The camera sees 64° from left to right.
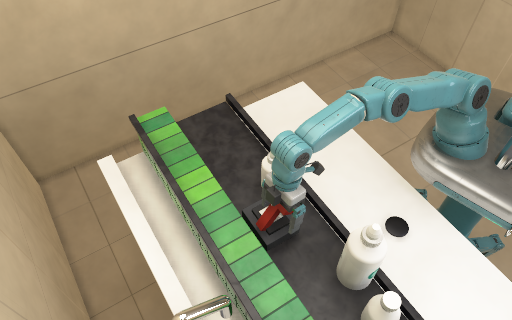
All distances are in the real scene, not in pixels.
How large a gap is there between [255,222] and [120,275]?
1.134 m

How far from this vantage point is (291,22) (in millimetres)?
2542

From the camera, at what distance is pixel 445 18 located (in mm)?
2744

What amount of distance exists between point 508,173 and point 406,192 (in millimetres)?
286

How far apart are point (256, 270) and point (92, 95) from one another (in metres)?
1.524

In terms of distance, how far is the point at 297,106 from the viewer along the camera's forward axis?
155.9 centimetres

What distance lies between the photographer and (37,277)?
4.395 ft

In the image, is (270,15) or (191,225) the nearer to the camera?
(191,225)

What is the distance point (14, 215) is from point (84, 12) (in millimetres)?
918

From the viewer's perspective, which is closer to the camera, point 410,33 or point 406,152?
point 406,152

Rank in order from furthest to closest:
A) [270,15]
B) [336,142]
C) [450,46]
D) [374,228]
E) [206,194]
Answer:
[450,46] > [270,15] > [336,142] > [206,194] > [374,228]

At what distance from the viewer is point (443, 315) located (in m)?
1.087

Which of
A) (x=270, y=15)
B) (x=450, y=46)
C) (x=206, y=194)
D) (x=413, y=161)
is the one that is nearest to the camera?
(x=206, y=194)

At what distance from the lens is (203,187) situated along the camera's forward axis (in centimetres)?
113.9

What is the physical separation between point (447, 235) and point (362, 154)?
0.369m

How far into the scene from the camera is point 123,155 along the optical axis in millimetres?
2430

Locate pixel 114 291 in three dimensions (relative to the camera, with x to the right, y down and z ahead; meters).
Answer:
(-0.661, 0.615, 1.933)

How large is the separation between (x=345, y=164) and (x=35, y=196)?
1.512 meters

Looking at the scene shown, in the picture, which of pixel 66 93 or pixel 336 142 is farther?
pixel 66 93

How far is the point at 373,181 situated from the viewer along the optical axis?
4.427ft

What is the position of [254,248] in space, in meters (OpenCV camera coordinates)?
(-0.004, 0.220, 1.028)

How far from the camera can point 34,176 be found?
227.0 centimetres

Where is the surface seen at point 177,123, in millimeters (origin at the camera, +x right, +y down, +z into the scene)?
(-267, -124, 1408)
